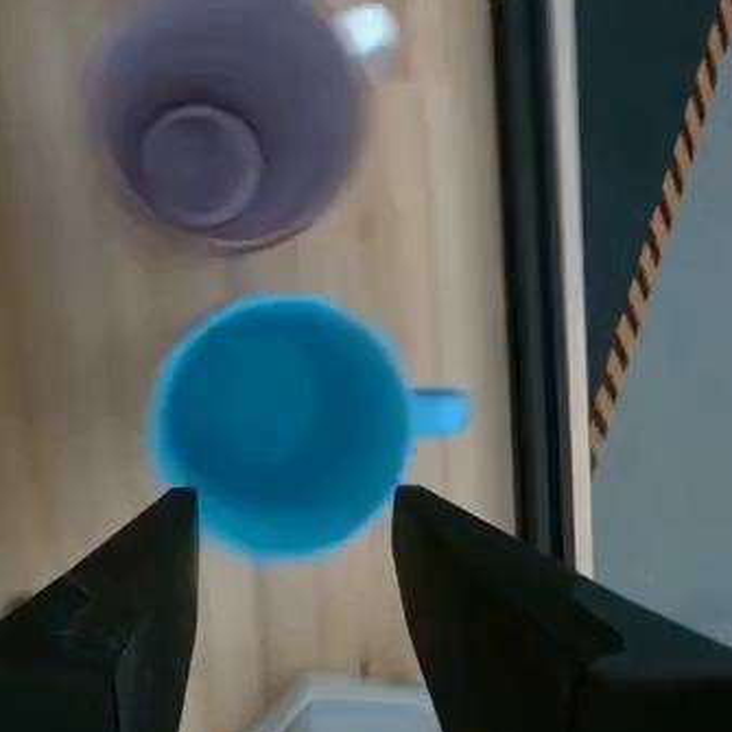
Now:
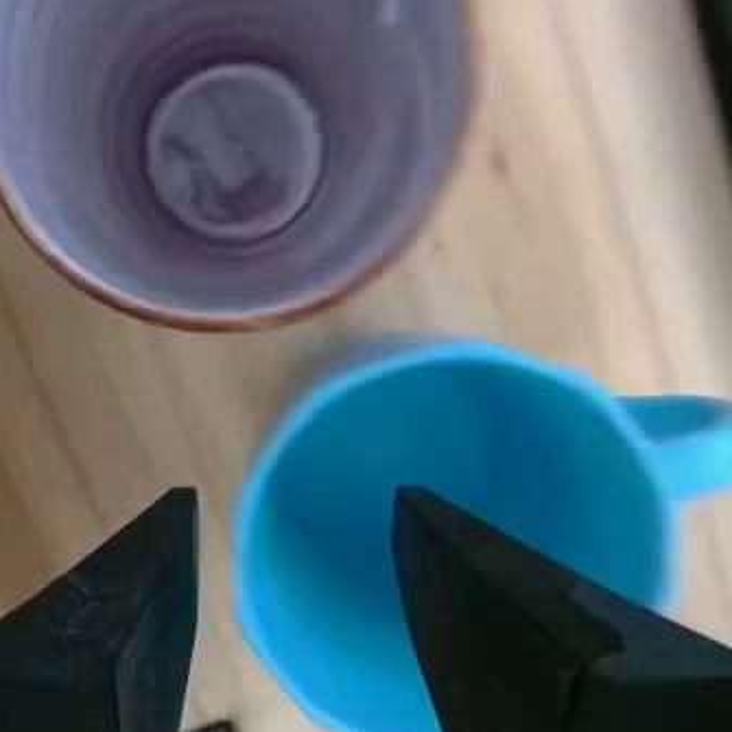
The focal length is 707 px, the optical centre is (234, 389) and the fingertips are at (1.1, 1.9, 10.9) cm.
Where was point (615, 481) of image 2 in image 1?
[386, 414]
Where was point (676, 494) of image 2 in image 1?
[422, 431]
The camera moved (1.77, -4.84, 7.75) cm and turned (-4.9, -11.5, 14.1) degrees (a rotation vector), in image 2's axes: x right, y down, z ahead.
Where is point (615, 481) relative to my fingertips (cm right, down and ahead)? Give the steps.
Same point in image 1: (386, 414)
Lens distortion: small
Without the rotation = (386, 414) rotated by (4.9, 11.5, -14.1) degrees = (537, 295)
Shift in y = 295 - 481 = -186 px
Pixels from centre = 295 - 389 = -94 px
Depth = (focal length × move down - pixels from centre × move ahead) / shift = (707 × (-4.84) - (-94) × 7.75) / (-186) = (-3421.88 - (-728.5)) / (-186) = -2693.38 / (-186) = 14.5 cm
Right of the camera = (x - centre x) × depth / focal length = (615 - 234) × 14.5 / 707 = 7.8 cm
Down from the camera = (y - centre y) × depth / focal length = (481 - 389) × 14.5 / 707 = 1.9 cm
Offset = (right, down, depth) - fingertips = (7.8, 1.9, 14.5) - (1.1, 1.9, 10.9) = (6.7, 0.0, 3.6) cm
Is that point where the fingertips would close? no
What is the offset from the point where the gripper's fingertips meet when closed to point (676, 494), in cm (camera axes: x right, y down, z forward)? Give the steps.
Same point in image 1: (422, 431)
Lens distortion: small
Without the rotation = (422, 431) rotated by (4.9, 11.5, -14.1) degrees = (581, 303)
Shift in y = 303 - 494 = -191 px
Pixels from centre = 303 - 389 = -86 px
Depth = (focal length × move down - pixels from centre × move ahead) / shift = (707 × (-4.84) - (-86) × 7.75) / (-191) = (-3421.88 - (-666.5)) / (-191) = -2755.38 / (-191) = 14.4 cm
Right of the camera = (x - centre x) × depth / focal length = (676 - 234) × 14.4 / 707 = 9.0 cm
Down from the camera = (y - centre y) × depth / focal length = (494 - 389) × 14.4 / 707 = 2.1 cm
Offset = (right, down, depth) - fingertips = (9.0, 2.1, 14.4) - (1.1, 1.9, 10.9) = (7.9, 0.2, 3.5) cm
Is that point where the fingertips would close? no
